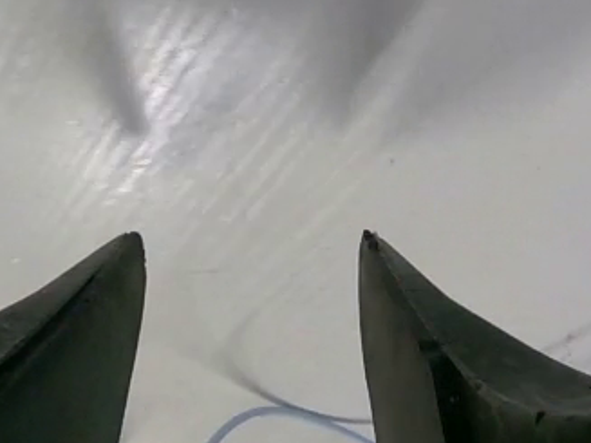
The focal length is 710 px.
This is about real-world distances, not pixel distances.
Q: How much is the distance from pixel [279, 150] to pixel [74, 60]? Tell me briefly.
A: About 5.0 centimeters.
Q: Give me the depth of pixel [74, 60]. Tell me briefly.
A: Estimated at 13.6 centimeters.
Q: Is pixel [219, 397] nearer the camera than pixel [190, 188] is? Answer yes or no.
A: No.
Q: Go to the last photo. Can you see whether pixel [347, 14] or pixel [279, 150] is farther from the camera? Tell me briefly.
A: It's pixel [279, 150].
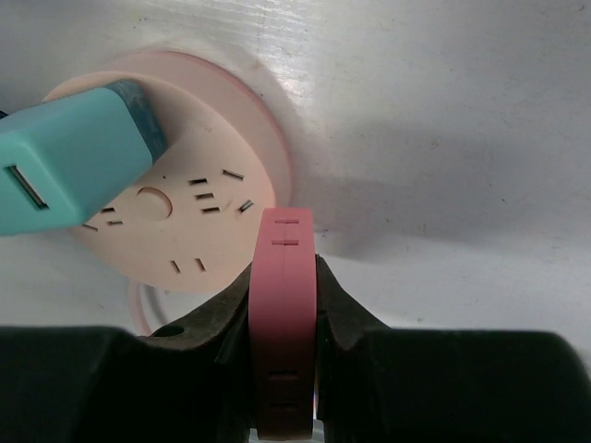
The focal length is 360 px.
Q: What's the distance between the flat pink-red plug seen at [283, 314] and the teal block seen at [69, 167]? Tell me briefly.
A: About 6.3 centimeters, straight-line.
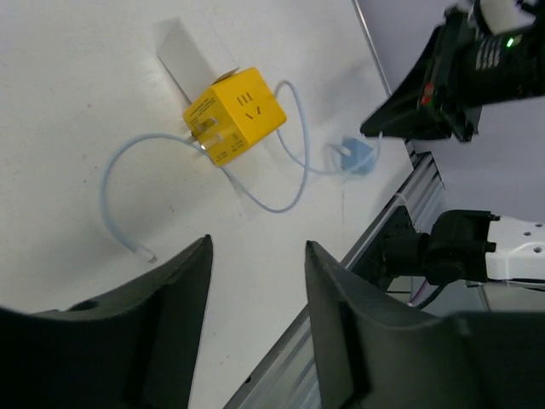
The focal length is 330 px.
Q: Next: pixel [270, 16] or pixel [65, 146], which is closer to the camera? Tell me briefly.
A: I'd say pixel [65, 146].
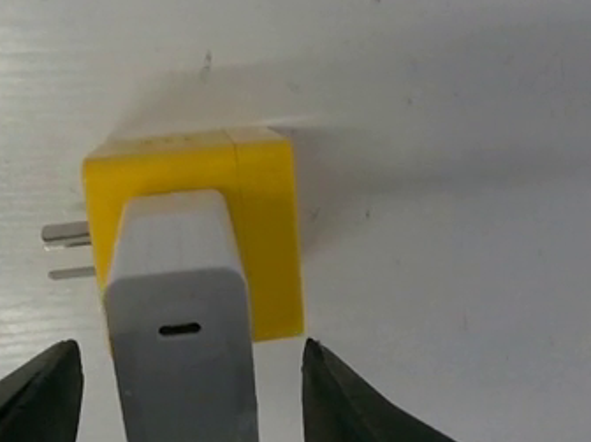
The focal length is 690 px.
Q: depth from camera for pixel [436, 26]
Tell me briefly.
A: It's 25.0 centimeters away.
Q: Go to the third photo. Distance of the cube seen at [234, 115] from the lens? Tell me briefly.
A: Depth: 27.5 centimeters.
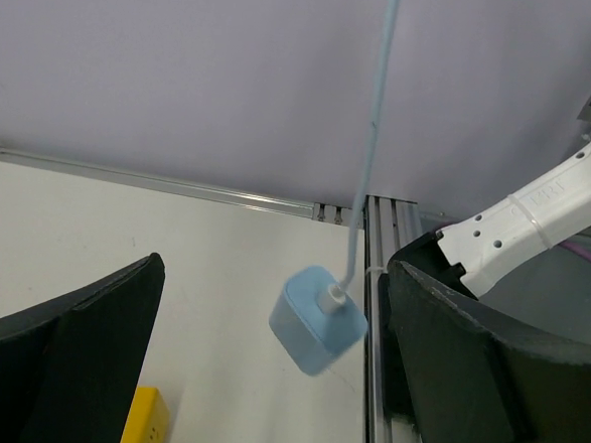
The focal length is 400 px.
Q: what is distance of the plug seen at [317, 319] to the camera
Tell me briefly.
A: The camera is 18.7 centimeters from the plug seen at [317, 319].
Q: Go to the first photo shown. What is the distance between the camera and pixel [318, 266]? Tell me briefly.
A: Somewhere near 19.5 centimeters.
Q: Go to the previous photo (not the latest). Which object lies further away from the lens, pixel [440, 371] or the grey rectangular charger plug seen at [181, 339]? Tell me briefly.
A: I think pixel [440, 371].
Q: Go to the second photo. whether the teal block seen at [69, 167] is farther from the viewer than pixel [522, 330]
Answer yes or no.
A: No.
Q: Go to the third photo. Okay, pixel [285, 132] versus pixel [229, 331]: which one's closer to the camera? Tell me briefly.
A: Pretty sure it's pixel [229, 331].
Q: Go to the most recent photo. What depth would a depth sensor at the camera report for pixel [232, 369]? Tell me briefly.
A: The depth is 44.0 centimeters.
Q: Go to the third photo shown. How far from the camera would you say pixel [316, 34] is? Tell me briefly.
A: 47.0 centimeters, roughly.
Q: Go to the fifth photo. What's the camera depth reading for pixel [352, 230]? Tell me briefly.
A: It's 62.6 centimeters away.
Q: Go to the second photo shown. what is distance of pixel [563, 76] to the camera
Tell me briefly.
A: 11.8 centimeters or so.
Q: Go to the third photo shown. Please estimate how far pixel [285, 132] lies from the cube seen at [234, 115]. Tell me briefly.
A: About 13.9 centimeters.
